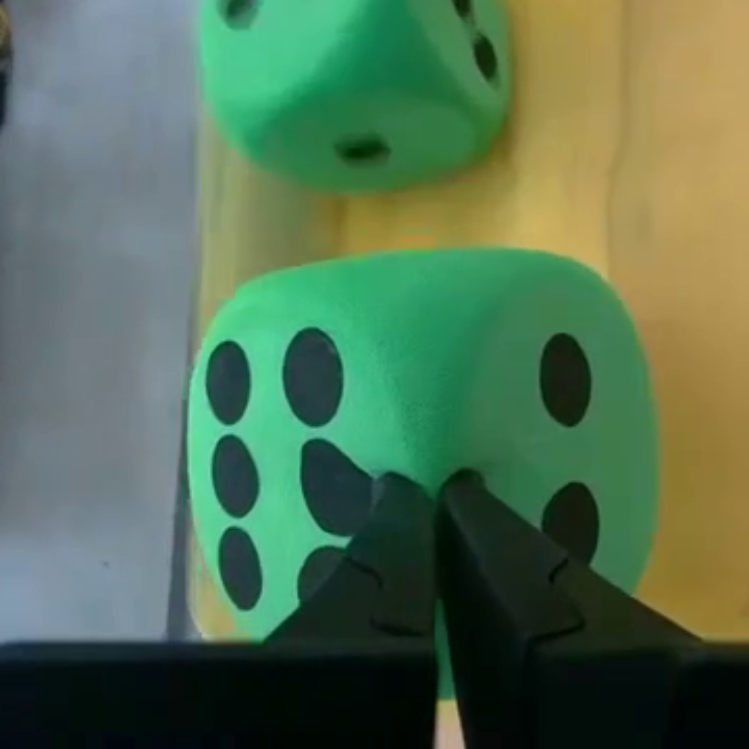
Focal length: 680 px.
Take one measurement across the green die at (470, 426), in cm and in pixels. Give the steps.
Real size ≈ 9.9 cm
Edges: (187, 461), (654, 404)
Size in the image = √((654 − 187)² + (461 − 404)²) = 470 px
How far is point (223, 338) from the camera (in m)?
0.135
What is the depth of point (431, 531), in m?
0.083
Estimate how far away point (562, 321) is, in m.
0.121
